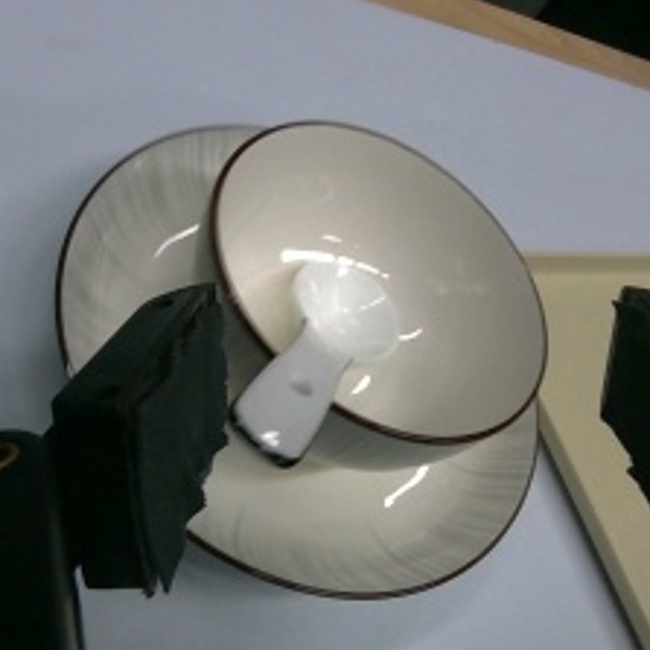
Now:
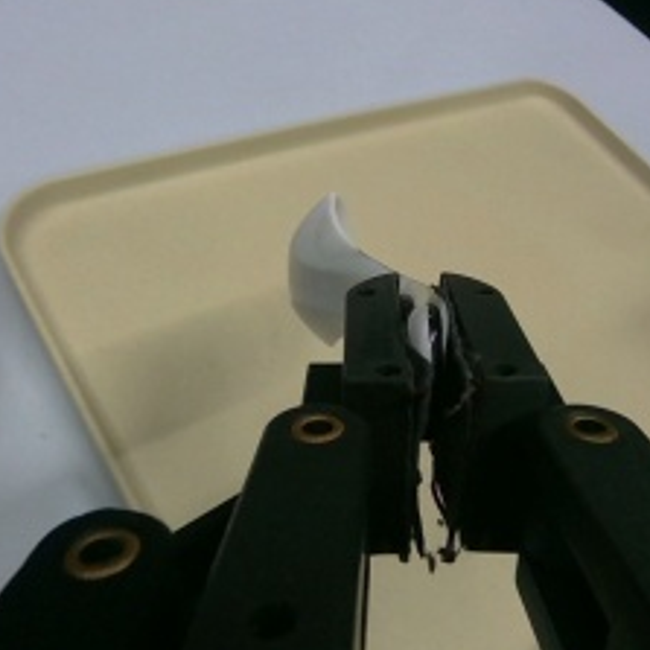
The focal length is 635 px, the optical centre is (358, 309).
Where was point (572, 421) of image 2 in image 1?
on the gripper
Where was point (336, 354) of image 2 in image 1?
out of view
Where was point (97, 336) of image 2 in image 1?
[544, 392]
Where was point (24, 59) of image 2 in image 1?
[451, 134]
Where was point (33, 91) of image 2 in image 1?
[462, 165]
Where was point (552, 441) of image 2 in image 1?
on the gripper
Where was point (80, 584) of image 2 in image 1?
on the gripper
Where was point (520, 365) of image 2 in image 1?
on the gripper
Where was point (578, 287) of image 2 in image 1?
out of view
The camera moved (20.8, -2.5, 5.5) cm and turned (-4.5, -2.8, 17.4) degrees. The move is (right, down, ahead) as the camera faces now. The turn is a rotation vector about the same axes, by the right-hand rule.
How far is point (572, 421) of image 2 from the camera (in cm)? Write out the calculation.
Match in image 1: it moves with the camera, so can't triangulate
Estimated depth ≈ 7.4 cm
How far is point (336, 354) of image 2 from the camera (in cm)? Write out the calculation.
Match in image 1: out of view, so can't triangulate
Estimated depth ≈ 27.1 cm
